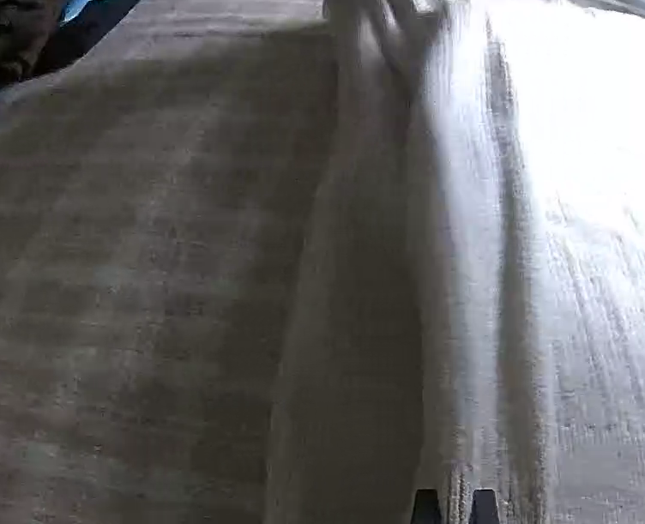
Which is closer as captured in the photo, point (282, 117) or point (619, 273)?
point (619, 273)

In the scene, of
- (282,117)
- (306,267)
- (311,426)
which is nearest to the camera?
(311,426)

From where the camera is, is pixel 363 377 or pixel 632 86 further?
pixel 632 86

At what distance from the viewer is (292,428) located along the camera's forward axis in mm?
158

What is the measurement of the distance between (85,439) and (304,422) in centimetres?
7.7

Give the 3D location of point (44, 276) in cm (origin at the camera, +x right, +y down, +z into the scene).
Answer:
(-12.3, 0.0, 20.9)

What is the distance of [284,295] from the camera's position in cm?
19.8

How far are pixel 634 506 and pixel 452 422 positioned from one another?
3.22 inches

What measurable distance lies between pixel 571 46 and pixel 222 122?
292 millimetres

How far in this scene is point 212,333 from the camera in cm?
18.7

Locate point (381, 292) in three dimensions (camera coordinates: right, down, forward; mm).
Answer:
(20, 11, 182)

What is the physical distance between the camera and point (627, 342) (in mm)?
181

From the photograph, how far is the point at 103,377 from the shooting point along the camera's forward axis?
0.577 feet

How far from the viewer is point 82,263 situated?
21.4 cm

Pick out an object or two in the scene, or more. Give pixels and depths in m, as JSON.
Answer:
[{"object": "cream ribbed garment", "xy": [637, 301], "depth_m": 0.196}, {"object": "checked cloth", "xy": [37, 301], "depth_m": 0.201}]

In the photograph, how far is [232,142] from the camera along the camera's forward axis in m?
0.27

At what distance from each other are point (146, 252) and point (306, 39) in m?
0.22

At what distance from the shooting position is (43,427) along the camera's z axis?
16.3 centimetres
